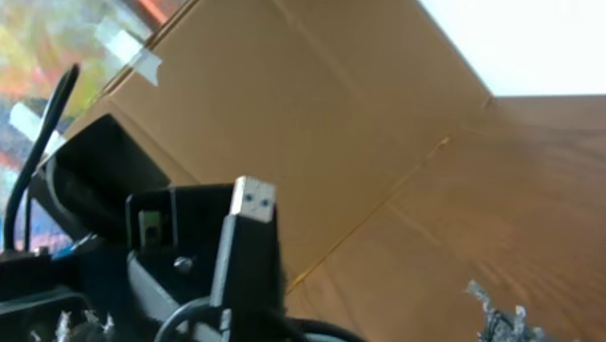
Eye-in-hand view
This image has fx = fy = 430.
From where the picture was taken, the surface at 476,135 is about 92.7 centimeters away.
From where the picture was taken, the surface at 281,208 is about 97.7 centimeters away.
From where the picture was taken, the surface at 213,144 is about 93.3 centimeters away.
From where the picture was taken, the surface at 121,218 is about 25.1 centimeters away.
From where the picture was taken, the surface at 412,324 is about 62.3 centimeters away.
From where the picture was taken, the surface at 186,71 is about 90.3 centimeters away.
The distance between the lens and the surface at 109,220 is 24.8 centimeters.
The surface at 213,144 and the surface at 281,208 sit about 20.7 centimeters from each other.
